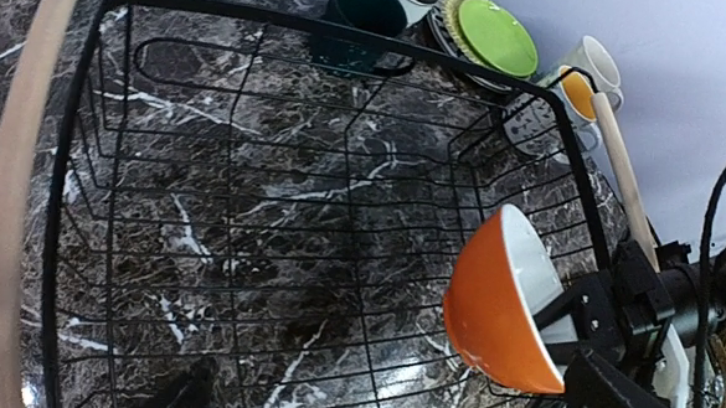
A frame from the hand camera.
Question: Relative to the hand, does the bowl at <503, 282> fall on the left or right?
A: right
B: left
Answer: A

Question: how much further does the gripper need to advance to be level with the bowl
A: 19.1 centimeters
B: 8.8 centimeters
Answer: B

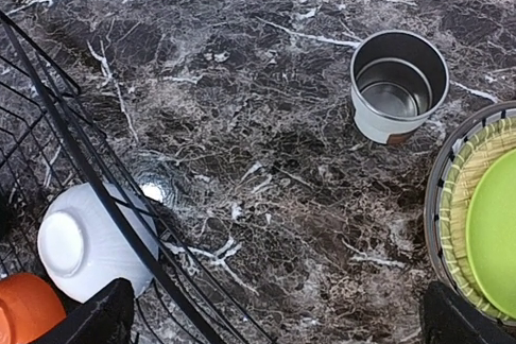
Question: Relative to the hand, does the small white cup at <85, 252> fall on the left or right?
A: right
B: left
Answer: B

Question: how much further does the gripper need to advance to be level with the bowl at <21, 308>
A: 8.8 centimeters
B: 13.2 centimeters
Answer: A

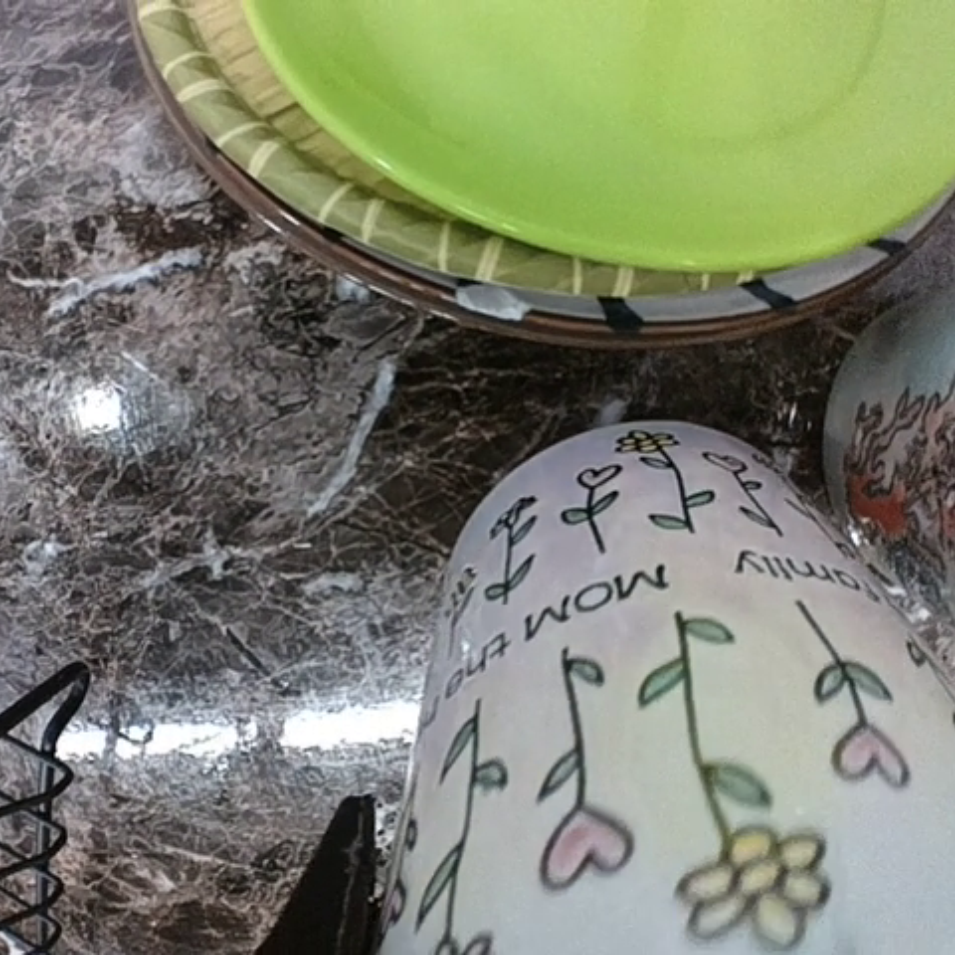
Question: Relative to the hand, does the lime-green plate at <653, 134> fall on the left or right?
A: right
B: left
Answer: A

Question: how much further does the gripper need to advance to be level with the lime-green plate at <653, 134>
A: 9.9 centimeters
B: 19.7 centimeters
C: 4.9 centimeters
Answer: C

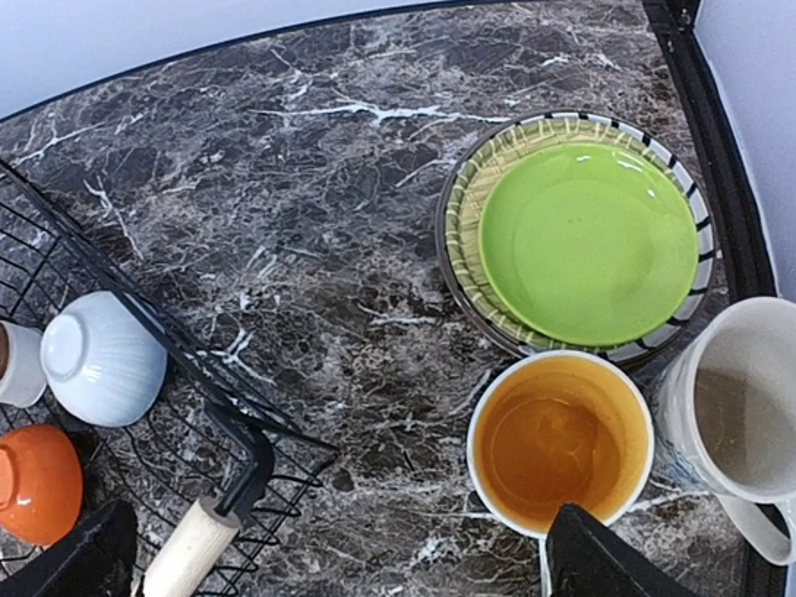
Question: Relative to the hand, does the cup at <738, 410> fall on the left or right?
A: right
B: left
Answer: A

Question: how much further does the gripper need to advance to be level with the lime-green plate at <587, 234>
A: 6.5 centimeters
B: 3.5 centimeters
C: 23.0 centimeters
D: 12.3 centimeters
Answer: C

